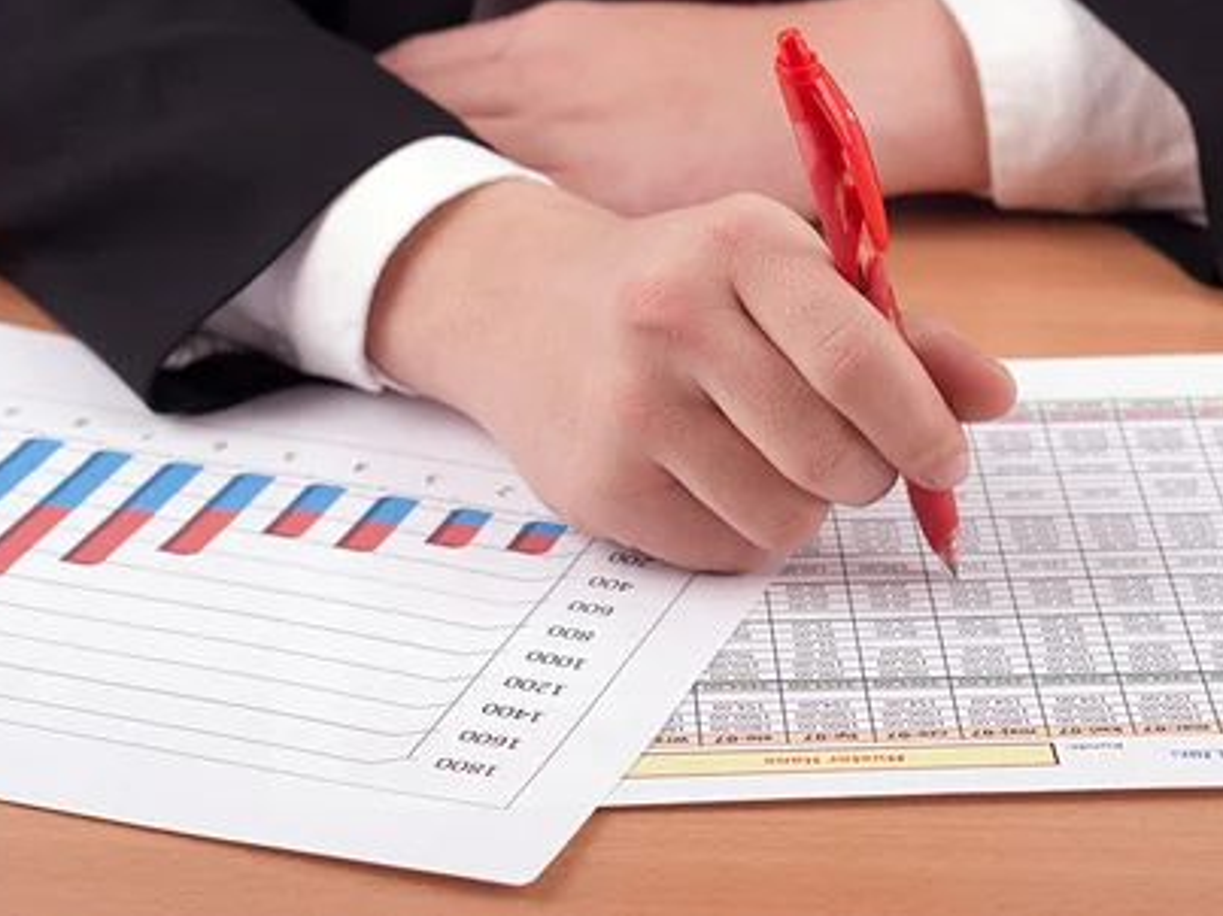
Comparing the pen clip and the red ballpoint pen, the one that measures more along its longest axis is the red ballpoint pen.
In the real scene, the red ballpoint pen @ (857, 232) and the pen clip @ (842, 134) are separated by 31 mm, point to point.
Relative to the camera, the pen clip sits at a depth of 834 mm.
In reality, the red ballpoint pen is 14 mm wide.
